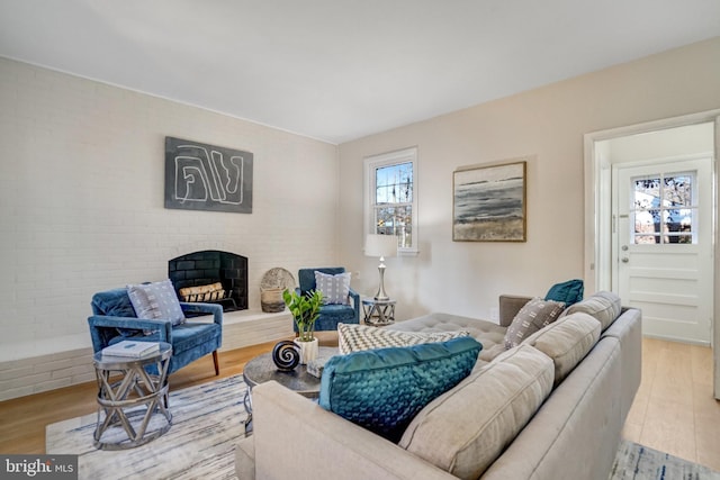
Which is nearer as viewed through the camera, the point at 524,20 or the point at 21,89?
the point at 524,20

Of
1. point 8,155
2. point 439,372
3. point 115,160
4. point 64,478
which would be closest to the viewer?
point 439,372

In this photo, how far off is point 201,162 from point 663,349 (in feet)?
17.4

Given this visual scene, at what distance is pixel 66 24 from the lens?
7.74 feet

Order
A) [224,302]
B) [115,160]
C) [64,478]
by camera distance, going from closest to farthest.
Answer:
1. [64,478]
2. [115,160]
3. [224,302]

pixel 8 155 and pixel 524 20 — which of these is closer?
pixel 524 20

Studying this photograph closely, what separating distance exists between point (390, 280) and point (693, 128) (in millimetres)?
3773

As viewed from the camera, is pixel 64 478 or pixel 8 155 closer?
pixel 64 478

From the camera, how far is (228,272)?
4.27m

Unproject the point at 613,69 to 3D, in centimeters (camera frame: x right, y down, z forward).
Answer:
(209, -141, 289)

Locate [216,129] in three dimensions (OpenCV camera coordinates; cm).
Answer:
(-161, -124, 395)

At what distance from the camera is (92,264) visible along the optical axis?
3.16 m

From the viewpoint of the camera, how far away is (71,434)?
210 centimetres

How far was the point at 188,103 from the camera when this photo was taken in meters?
3.71

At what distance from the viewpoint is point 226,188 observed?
4.01 metres

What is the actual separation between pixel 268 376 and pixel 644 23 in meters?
3.25

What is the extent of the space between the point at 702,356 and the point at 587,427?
3.68 m

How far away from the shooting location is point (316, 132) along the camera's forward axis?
4.68 metres

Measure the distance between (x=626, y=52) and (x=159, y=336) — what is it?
4.02m

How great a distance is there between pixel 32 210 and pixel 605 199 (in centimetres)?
592

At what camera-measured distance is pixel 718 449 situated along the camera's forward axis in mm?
1972

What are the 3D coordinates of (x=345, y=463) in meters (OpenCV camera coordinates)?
(-0.03, 0.50, 0.78)

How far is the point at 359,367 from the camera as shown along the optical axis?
889 millimetres
